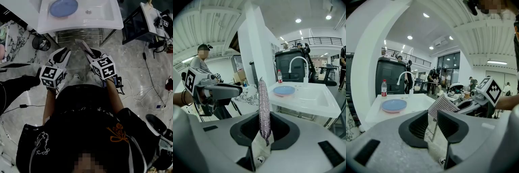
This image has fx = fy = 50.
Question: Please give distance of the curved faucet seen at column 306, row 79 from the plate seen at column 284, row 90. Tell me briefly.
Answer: About 29.2 cm, straight-line.

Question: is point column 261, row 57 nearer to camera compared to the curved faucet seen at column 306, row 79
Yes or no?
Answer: No.

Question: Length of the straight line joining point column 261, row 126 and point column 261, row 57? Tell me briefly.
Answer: It comes to 73.8 cm.

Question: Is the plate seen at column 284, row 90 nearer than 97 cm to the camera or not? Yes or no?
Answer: Yes.

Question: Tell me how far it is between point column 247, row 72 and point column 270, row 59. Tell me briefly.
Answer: Somewhere around 100.5 cm.

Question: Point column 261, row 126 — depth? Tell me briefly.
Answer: Somewhere near 7.6 cm.

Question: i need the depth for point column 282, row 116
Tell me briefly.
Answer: 7.6 cm from the camera.

